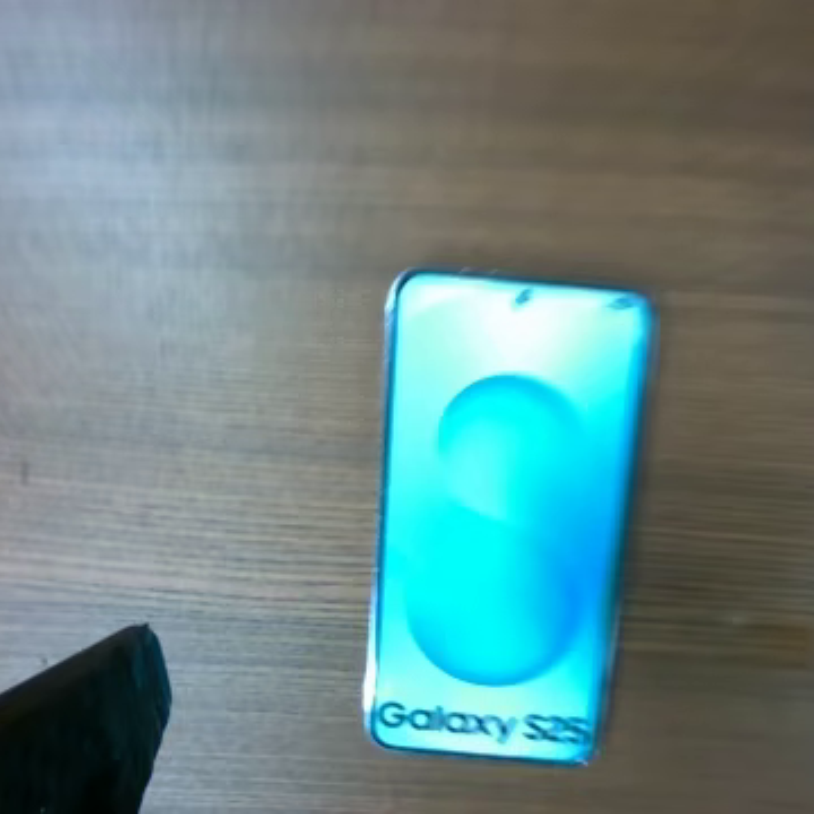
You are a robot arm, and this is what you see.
Does the phone at pixel (518, 353) lie closer than 7 cm to the tips of the claw?
Answer:
No
